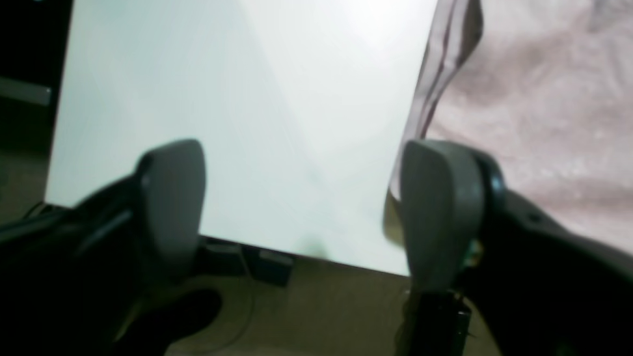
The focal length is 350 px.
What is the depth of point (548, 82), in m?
0.187
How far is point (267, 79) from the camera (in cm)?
18.6
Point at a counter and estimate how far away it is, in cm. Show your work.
Position in the image: (274, 76)
Edge pixels: (64, 62), (409, 108)
Apparent span = sqrt((409 - 64)^2 + (108 - 62)^2) = 348 px
True span: about 18.3 cm
Distance = focal length * true span / apparent span = 350 * 18.3 / 348 = 18.4 cm
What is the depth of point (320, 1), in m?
0.182
